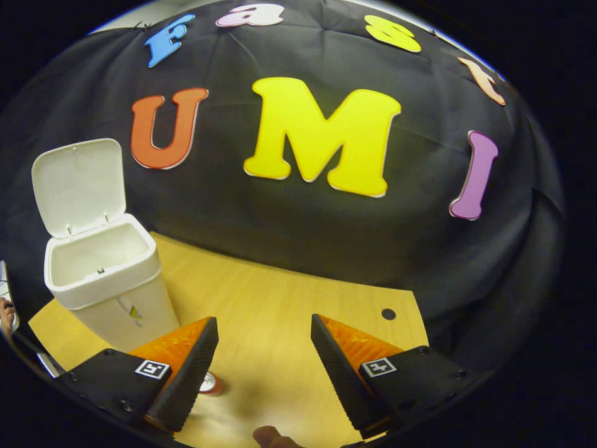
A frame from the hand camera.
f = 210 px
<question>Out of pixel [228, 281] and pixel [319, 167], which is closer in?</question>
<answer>Pixel [319, 167].</answer>
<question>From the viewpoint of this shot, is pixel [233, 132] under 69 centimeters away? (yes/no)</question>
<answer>Yes.</answer>
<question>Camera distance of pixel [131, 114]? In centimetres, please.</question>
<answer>39.4 centimeters.</answer>
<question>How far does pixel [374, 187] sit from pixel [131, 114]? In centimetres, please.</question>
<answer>79.7 centimeters.</answer>
